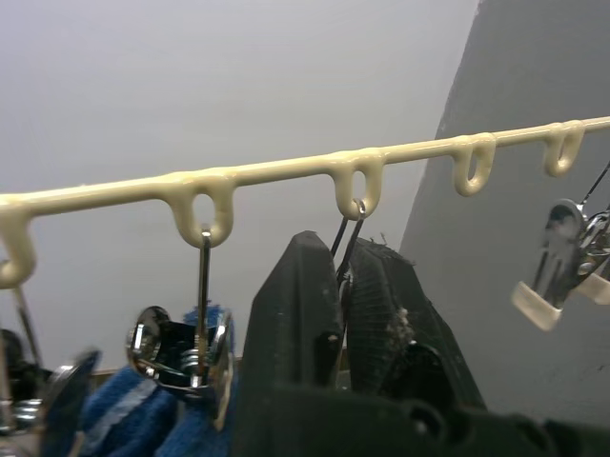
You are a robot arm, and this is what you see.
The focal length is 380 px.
Work out how far the surface at (71, 72) is from the camera's viewpoint.
1: 67.0 centimeters
2: 31.1 centimeters
1
In three-dimensional space, how far apart are the surface at (228, 191) and the surface at (588, 267)?
1: 21.3 centimeters
2: 32.0 centimeters
3: 14.2 centimeters
4: 48.2 centimeters
3
Please tell me the depth of the surface at (180, 201) as seen from the camera.
1: 6.0 centimeters
2: 9.7 centimeters
2
camera to the surface at (588, 267) distance pls
1: 14.6 centimeters
2: 62.2 centimeters
3: 30.1 centimeters
4: 7.0 centimeters
1
